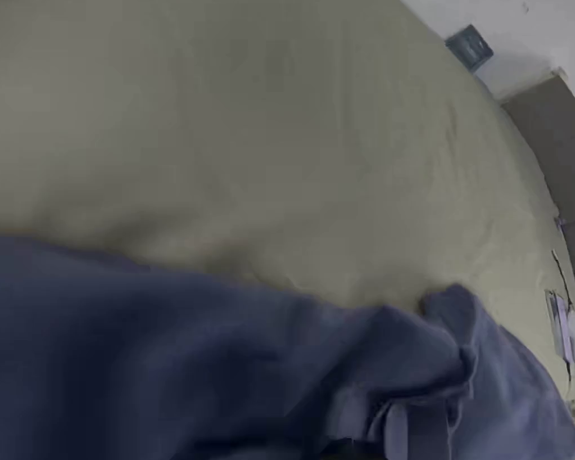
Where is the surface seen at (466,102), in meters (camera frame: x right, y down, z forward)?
(0.378, -0.313, 0.622)

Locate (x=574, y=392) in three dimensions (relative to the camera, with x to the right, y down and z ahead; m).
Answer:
(0.672, 0.350, 0.464)

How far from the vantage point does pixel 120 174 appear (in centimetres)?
11.7

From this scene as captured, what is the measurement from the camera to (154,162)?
127 mm

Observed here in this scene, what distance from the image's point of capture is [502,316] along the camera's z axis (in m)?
0.293

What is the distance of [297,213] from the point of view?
6.44 inches

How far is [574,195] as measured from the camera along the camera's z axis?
73.2cm

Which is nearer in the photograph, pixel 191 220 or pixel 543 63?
pixel 191 220

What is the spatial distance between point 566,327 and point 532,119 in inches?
32.54

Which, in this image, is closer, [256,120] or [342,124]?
[256,120]

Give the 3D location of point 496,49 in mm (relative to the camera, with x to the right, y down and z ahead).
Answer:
(729, -765, 954)

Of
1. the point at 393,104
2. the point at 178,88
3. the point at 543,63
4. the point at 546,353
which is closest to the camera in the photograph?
the point at 178,88

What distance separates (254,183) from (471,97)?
804mm

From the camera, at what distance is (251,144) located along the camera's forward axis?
6.44 inches

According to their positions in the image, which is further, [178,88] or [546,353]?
[546,353]

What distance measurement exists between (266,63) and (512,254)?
0.429m

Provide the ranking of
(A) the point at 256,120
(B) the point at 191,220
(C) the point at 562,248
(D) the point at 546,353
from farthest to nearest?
(C) the point at 562,248 > (D) the point at 546,353 > (A) the point at 256,120 > (B) the point at 191,220

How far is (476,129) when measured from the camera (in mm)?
564

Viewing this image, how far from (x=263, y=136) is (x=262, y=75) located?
53 millimetres

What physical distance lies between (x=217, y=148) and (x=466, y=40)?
124.9 cm

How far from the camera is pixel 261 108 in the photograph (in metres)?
0.179

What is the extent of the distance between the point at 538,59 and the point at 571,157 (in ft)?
1.619

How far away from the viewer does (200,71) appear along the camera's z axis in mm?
164
